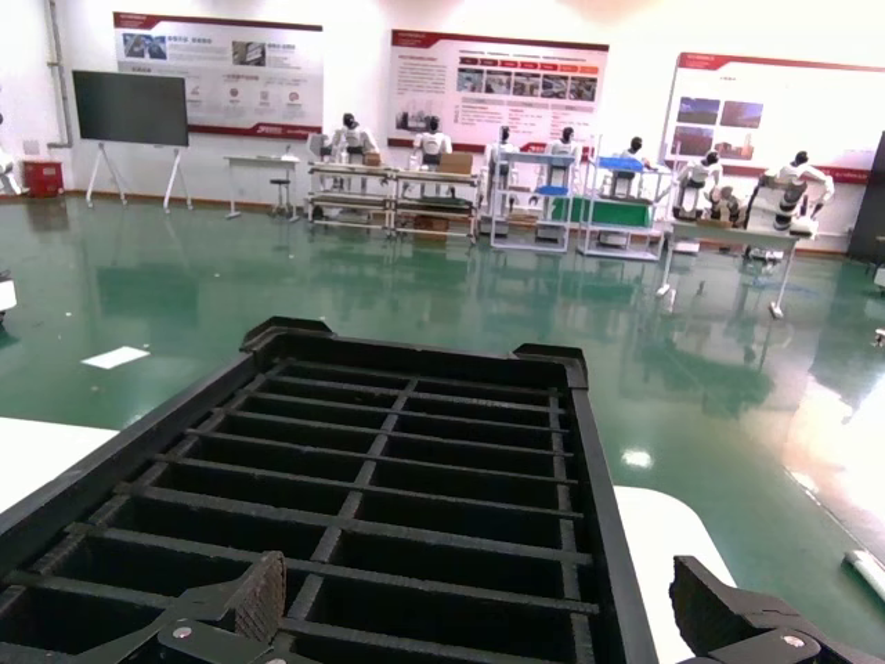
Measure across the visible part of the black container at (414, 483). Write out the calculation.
Physical size ≈ 34.2 cm
Edge pixels: (39, 490), (611, 490)
Size in pixels = 611 - 39 = 572 px
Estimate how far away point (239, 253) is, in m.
4.843
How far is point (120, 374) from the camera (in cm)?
243.6
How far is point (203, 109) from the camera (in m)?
6.389
